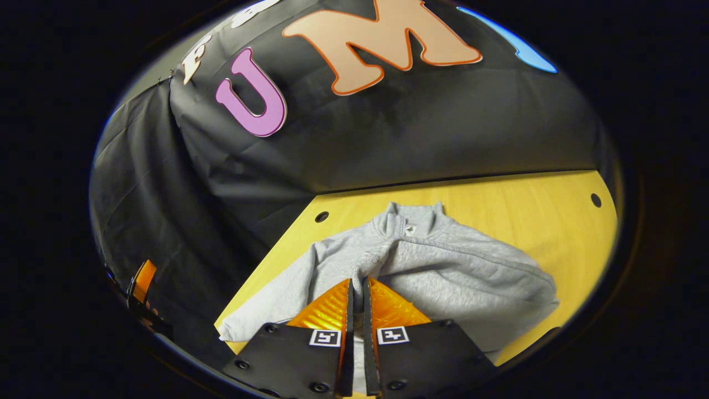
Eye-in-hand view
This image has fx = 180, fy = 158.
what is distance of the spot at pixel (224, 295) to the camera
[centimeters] Maybe 57.0 cm.
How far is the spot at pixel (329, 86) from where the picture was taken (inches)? About 13.0 in.
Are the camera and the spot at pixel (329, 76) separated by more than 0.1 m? yes
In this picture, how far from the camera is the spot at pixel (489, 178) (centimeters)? It's 37.6 cm away.
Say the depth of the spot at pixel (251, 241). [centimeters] 86.0 cm or so.
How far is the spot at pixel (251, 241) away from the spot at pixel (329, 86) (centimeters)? Looks like 92.8 cm.
